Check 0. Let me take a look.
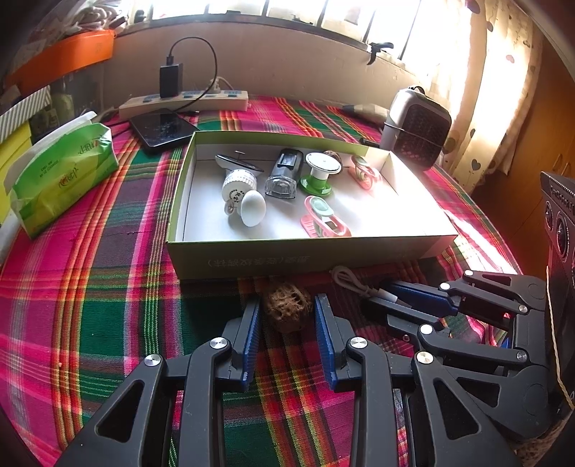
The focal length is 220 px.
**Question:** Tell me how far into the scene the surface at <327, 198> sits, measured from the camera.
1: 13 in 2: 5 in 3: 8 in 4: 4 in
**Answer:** 3: 8 in

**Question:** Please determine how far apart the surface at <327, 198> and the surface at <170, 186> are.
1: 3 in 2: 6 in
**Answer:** 2: 6 in

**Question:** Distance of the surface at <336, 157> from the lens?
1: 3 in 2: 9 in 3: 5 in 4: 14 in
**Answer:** 2: 9 in

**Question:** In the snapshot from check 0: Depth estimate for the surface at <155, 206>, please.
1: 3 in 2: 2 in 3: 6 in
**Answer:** 3: 6 in

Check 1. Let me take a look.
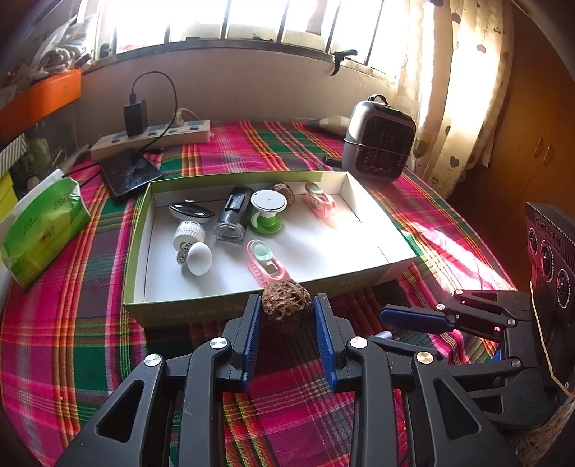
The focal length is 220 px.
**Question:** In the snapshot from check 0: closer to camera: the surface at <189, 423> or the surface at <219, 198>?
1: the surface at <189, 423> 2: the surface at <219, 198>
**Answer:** 1: the surface at <189, 423>

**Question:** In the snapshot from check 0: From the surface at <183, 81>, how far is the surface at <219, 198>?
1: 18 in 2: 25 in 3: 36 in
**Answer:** 1: 18 in

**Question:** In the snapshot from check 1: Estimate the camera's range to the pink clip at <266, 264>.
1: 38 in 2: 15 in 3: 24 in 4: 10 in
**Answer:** 4: 10 in

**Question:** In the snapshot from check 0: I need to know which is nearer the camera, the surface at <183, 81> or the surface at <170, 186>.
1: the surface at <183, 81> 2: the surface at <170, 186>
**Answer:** 2: the surface at <170, 186>

